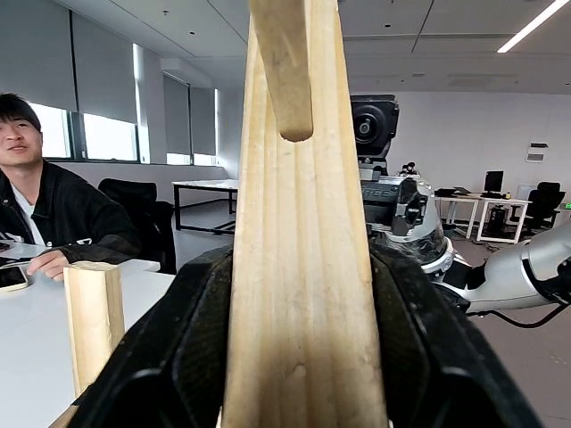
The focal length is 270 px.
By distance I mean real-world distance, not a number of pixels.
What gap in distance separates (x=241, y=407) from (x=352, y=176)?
6.8 centimetres

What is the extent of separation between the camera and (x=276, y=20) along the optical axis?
0.202 feet

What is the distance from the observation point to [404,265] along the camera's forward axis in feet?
0.230

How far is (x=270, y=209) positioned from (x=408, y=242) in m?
0.237

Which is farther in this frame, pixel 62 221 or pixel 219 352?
pixel 62 221

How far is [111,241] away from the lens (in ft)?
2.702

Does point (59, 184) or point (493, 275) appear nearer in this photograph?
point (493, 275)

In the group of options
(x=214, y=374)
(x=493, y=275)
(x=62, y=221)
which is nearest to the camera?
(x=214, y=374)

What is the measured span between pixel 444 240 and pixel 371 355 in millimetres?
300

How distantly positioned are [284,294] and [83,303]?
0.681 feet

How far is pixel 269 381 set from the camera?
0.066m

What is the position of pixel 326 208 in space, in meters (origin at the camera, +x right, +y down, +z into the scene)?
(0.009, -0.007, 0.078)

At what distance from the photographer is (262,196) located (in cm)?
8.4

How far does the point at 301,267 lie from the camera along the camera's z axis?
7.4cm

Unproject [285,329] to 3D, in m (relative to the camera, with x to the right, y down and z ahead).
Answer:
(-0.002, 0.025, 0.069)

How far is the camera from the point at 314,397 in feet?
0.212

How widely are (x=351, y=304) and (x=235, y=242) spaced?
0.121 feet

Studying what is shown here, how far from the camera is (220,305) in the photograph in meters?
0.069

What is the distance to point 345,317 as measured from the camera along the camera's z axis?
0.223 ft

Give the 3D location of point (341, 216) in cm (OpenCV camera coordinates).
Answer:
(1.4, -0.4, 7.7)

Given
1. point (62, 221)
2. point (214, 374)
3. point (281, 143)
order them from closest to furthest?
point (214, 374) → point (281, 143) → point (62, 221)

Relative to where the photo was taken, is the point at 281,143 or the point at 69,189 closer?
the point at 281,143
